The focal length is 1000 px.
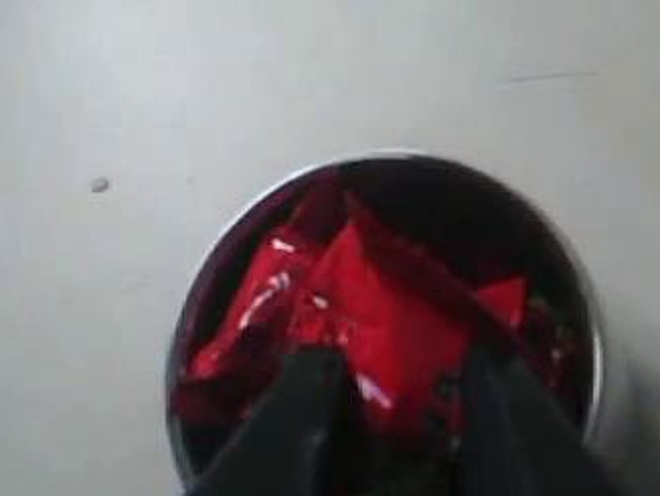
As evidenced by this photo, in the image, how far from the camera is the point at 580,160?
227mm

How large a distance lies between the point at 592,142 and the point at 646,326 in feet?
0.14

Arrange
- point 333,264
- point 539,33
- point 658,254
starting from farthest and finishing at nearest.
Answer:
point 539,33 → point 658,254 → point 333,264

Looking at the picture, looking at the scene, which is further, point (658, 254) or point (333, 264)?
point (658, 254)

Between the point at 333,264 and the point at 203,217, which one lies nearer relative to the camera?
the point at 333,264

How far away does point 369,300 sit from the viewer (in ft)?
0.43

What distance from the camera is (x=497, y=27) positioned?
0.24m

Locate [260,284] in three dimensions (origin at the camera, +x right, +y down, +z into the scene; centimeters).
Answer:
(-1.1, 0.5, 15.4)

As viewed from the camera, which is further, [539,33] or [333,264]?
[539,33]

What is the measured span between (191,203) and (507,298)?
115mm

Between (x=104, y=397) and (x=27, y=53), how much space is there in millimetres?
99

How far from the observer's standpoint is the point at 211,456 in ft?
0.51

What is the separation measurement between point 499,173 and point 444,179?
7.6cm

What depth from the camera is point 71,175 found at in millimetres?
262

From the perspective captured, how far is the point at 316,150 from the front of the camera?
24.6 cm

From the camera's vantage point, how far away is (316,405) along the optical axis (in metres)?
0.10

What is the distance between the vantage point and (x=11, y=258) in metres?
0.26

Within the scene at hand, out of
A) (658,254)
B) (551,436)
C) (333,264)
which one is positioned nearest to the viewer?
(551,436)

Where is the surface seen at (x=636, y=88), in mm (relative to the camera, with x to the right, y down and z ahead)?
(72, -37, 228)

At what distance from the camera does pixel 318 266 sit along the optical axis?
0.15m

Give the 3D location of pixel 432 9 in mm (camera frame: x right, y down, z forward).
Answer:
(26, -61, 248)

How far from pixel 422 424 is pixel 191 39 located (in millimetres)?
176

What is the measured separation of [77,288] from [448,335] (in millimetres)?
147
